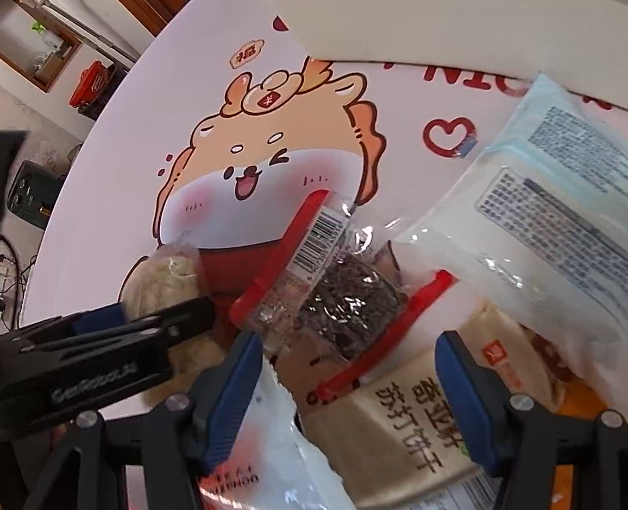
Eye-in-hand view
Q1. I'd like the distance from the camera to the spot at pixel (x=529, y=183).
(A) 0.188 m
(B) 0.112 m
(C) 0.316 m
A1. B

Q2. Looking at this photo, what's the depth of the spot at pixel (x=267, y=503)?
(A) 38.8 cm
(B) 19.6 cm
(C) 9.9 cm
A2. C

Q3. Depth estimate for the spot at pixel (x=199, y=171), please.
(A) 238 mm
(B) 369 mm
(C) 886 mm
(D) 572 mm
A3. A

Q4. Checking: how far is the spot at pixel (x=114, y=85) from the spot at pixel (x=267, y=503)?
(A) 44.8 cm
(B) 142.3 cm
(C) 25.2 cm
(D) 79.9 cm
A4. B

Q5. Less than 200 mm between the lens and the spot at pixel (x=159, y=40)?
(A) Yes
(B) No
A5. B

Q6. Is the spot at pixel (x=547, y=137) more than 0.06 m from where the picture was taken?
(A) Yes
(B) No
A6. A

